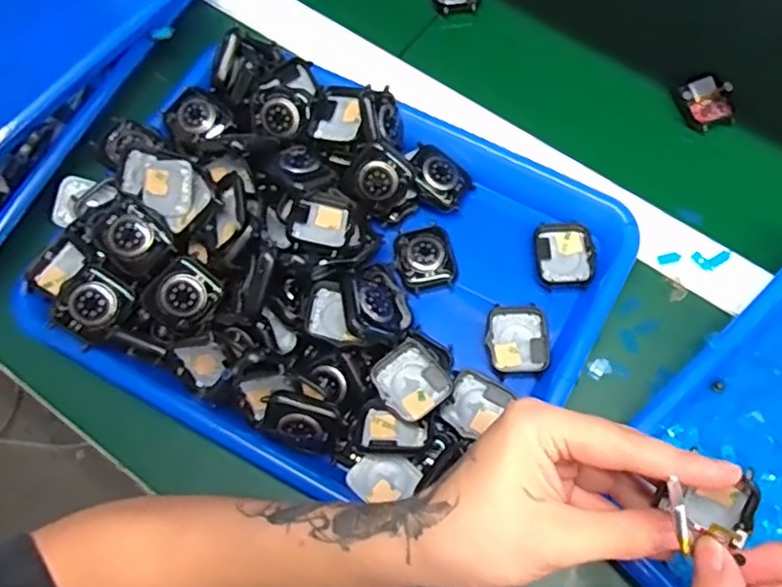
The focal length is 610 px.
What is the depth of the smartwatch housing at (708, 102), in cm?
45.3
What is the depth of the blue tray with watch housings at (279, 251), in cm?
37.9
